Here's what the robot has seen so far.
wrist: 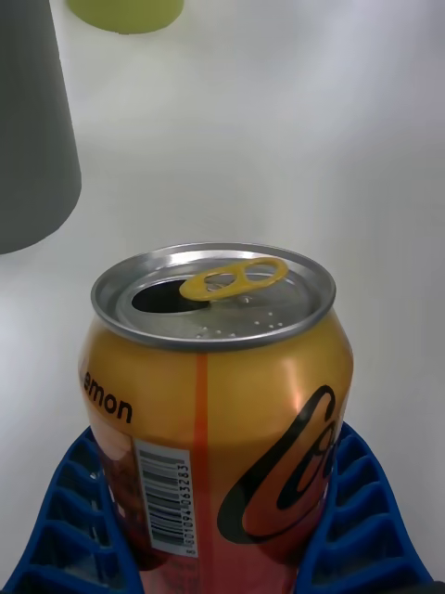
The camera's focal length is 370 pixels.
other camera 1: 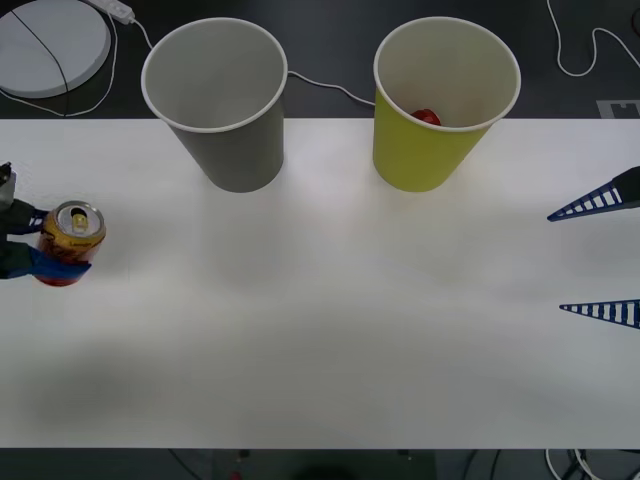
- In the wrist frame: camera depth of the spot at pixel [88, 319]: 0.321m
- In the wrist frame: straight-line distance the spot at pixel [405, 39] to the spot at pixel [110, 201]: 0.517m
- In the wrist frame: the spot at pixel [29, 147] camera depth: 0.256m
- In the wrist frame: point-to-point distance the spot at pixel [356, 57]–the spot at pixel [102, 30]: 0.347m
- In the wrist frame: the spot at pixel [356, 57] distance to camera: 0.512m
